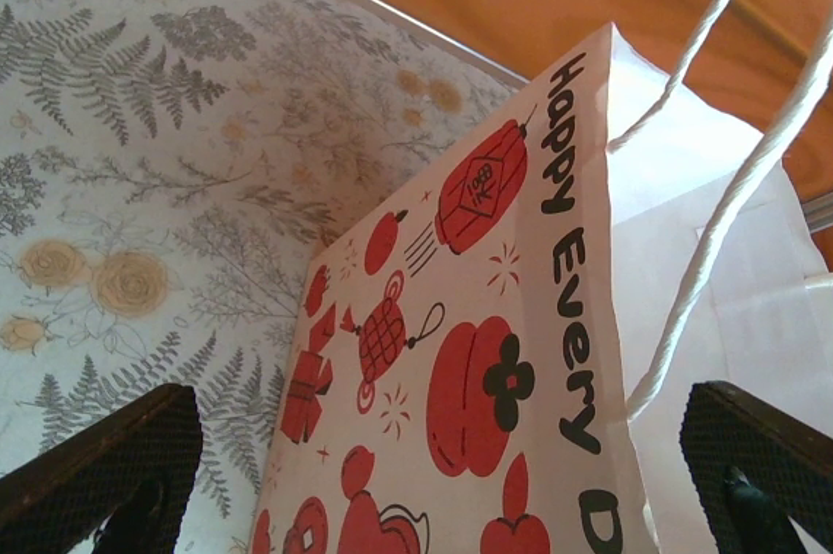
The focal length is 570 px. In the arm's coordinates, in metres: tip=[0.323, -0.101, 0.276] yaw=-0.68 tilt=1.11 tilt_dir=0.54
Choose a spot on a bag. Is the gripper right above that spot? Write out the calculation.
Bag: pixel (476, 347)
Going straight down, the gripper lands at: (146, 504)
Error right in the picture ≈ 0.063 m
Error up in the picture ≈ 0.041 m
Picture right, in the arm's axes = (cos(yaw), sin(yaw)) = (cos(-0.68), sin(-0.68)) = (0.778, -0.629)
Picture up, in the arm's axes = (-sin(yaw), cos(yaw)) = (0.629, 0.778)
Move = error right × picture right + error up × picture up = 0.063 × (0.778, -0.629) + 0.041 × (0.629, 0.778) = (0.075, -0.008) m
New position = tip + move = (0.323, -0.101) + (0.075, -0.008) = (0.398, -0.109) m
Length of the move = √(0.075² + (-0.008)²) = 0.075 m
Lined up (within 0.02 m)? 0.075 ≥ 0.02, so no
